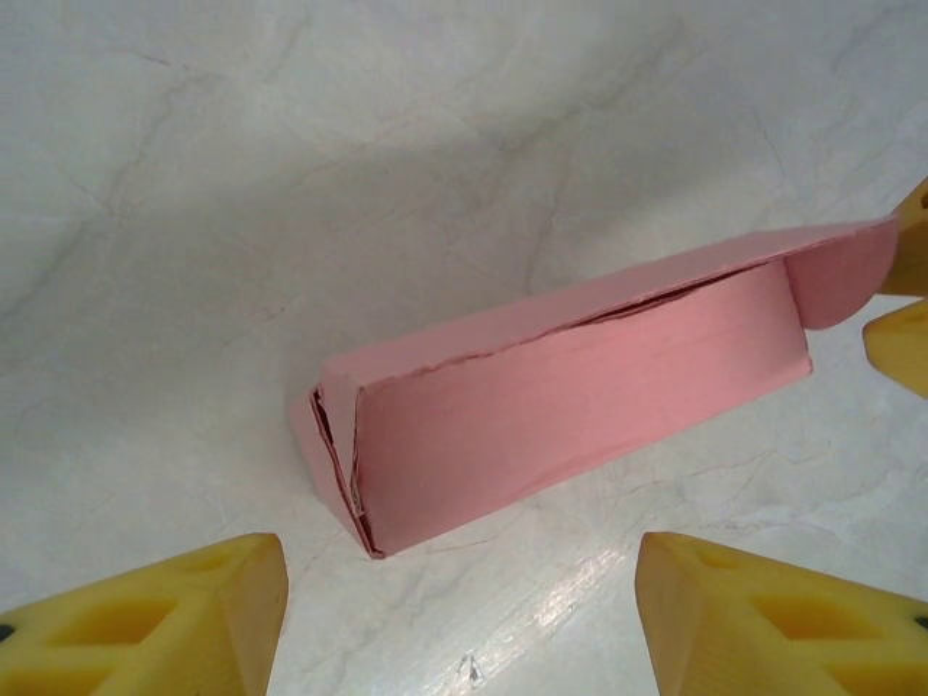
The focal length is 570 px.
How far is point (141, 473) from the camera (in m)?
0.206
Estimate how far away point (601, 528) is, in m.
0.260
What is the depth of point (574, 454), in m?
0.147
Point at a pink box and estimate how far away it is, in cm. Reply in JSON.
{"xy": [427, 428], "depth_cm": 13.2}
